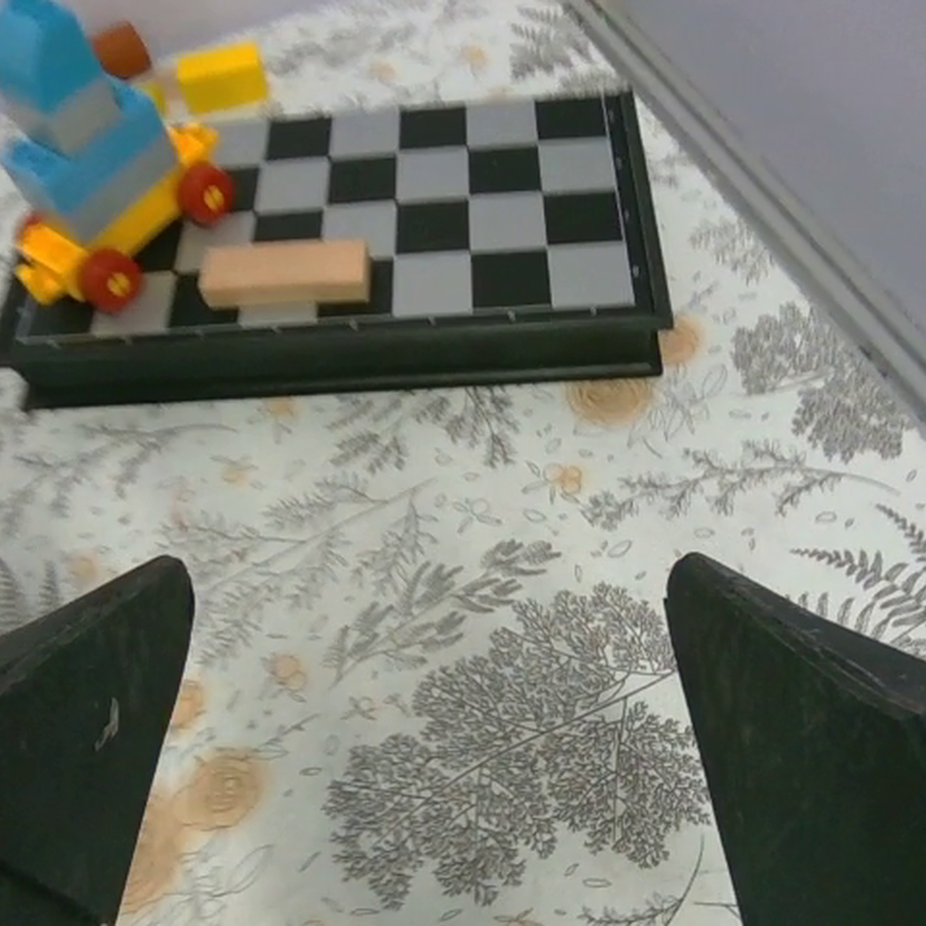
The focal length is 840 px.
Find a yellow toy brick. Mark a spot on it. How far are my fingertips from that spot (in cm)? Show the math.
Where the fingertips would meet: pixel (427, 575), depth ≈ 14.9 cm
Yellow toy brick: pixel (222, 72), depth ≈ 49.6 cm
Ahead = object depth − fingertip depth = 49.6 − 14.9 = 34.7 cm
Right of the fingertips ≈ -12.4 cm
Down from the fingertips ≈ -25.8 cm
Total distance = √(ahead² + right² + down²) = √(34.7² + (-12.4)² + (-25.8)²) = 45.0 cm
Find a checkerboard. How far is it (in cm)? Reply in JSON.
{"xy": [483, 191], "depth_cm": 40.7}
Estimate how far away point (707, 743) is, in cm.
13.0
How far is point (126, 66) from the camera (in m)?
0.526
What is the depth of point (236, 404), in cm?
40.6
